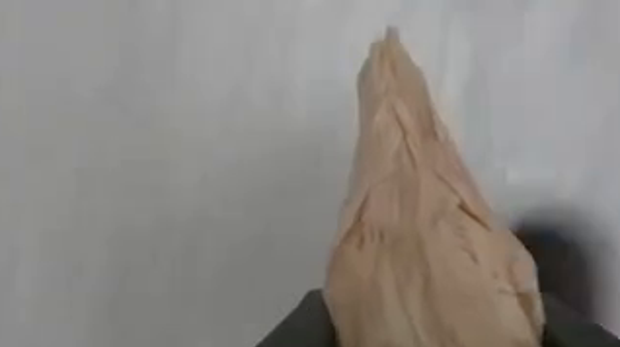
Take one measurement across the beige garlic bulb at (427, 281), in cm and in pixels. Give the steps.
Real size ≈ 3.0 cm
Endpoints: (324, 284), (536, 279)
Size in the image = √((536 − 324)² + (284 − 279)²) = 212 px
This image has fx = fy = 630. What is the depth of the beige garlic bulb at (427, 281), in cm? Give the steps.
Distance = focal length × real size / size in the image = 630 × 3.0 / 212 = 8.9 cm
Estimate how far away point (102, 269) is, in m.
0.146
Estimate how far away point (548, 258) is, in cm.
15.9
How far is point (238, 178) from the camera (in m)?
0.149
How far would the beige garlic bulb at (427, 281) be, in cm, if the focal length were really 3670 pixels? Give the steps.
Distance = focal length × real size / size in the image = 3670 × 3.0 / 212 = 51.9 cm
